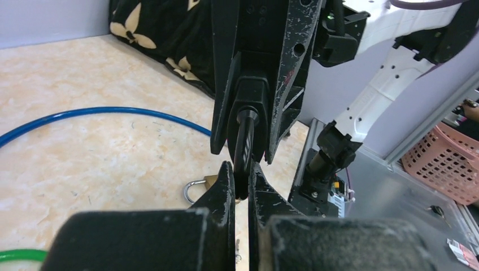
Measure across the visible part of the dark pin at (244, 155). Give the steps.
True size ≈ 5.3 cm
Edges: (240, 198), (249, 109)
Size in the image = √((249 − 240)² + (198 − 109)²) = 89 px
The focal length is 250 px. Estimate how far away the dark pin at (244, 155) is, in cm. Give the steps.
Distance from the camera = focal length × true size ÷ size in the image = 250 × 5.3 ÷ 89 = 14.9 cm
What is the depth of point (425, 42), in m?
0.402
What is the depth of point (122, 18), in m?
0.696
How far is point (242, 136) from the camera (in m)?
0.138
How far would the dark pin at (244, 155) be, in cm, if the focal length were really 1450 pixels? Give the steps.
Distance from the camera = focal length × true size ÷ size in the image = 1450 × 5.3 ÷ 89 = 86.3 cm
